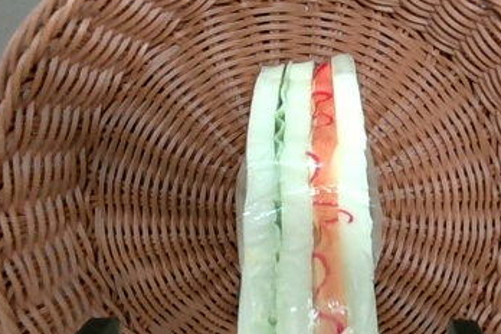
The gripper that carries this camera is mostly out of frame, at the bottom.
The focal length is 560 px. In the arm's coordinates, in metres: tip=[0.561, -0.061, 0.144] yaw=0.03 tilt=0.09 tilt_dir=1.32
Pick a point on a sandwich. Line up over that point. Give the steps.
Sandwich: at (304, 238)
Spot straight below the gripper: (291, 298)
Error right in the image: about 0.005 m
Error up in the image: about 0.017 m
Image right, in the arm's axes = (cos(yaw), sin(yaw)) = (cos(0.03), sin(0.03)) = (1.000, 0.030)
Image up, in the arm's axes = (-sin(yaw), cos(yaw)) = (-0.030, 1.000)
Move = error right * image right + error up * image up = 0.005 * (1.000, 0.030) + 0.017 * (-0.030, 1.000) = (0.004, 0.017) m
Goal = tip + move = (0.561, -0.061) + (0.004, 0.017) = (0.565, -0.044) m
Distance to move = sqrt(0.004^2 + 0.017^2) = 0.017 m
Lined up before the move (within 0.02 m)? 0.017 < 0.02, so yes
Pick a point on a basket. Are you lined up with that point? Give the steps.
Basket: at (82, 159)
Spot straight below the gripper: (291, 298)
Error right in the image: about -0.111 m
Error up in the image: about 0.039 m
Image right, in the arm's axes = (cos(yaw), sin(yaw)) = (cos(0.03), sin(0.03)) = (1.000, 0.030)
Image up, in the arm's axes = (-sin(yaw), cos(yaw)) = (-0.030, 1.000)
Move = error right * image right + error up * image up = -0.111 * (1.000, 0.030) + 0.039 * (-0.030, 1.000) = (-0.112, 0.036) m
Goal = tip + move = (0.561, -0.061) + (-0.112, 0.036) = (0.449, -0.025) m
Distance to move = sqrt((-0.112)^2 + 0.036^2) = 0.118 m
Lined up (within 0.02 m)? 0.118 >= 0.02, so no
